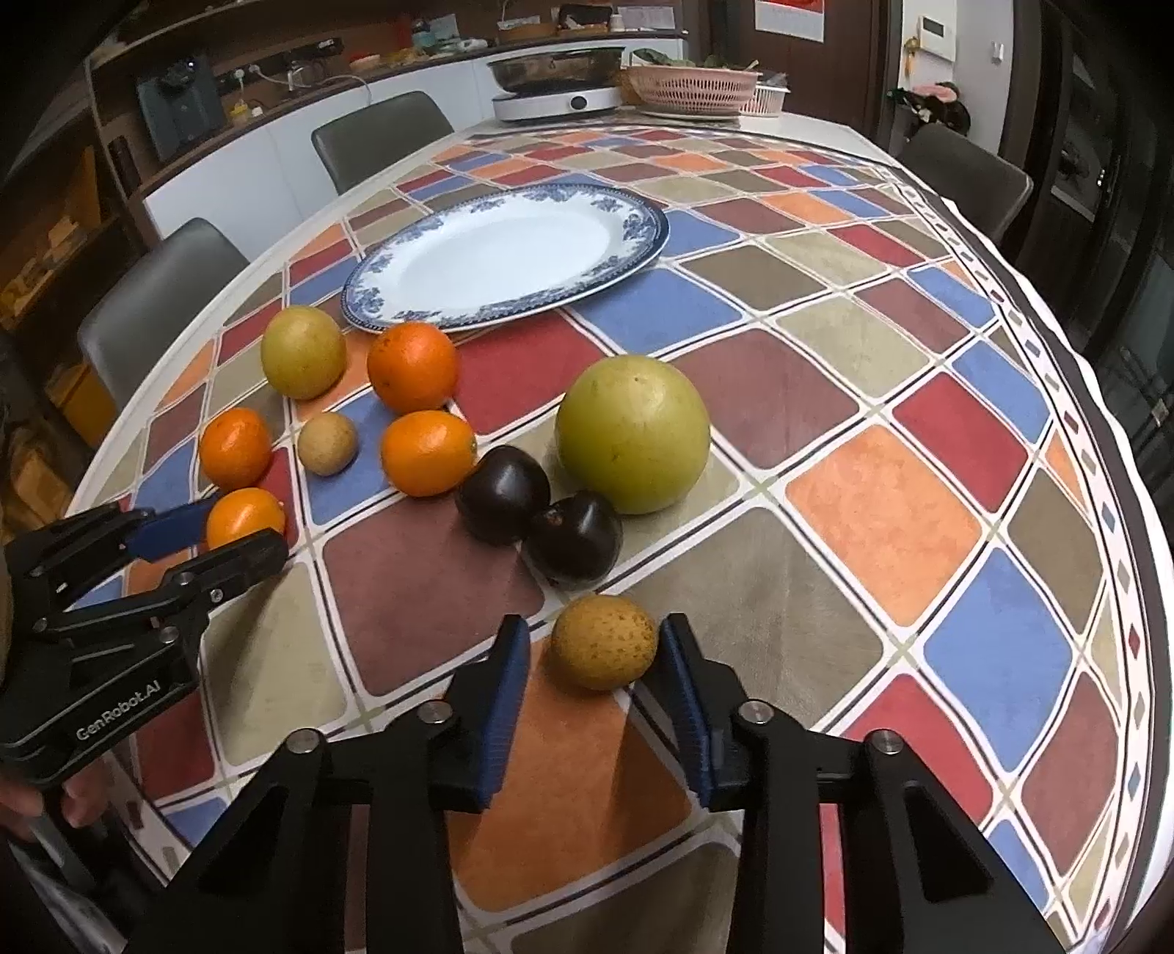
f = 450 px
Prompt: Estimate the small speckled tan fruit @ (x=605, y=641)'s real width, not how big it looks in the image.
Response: 2.6 centimeters

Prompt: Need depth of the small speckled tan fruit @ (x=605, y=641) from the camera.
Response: 10.5 centimeters

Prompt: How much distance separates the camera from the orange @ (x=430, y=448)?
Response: 14.2 centimeters

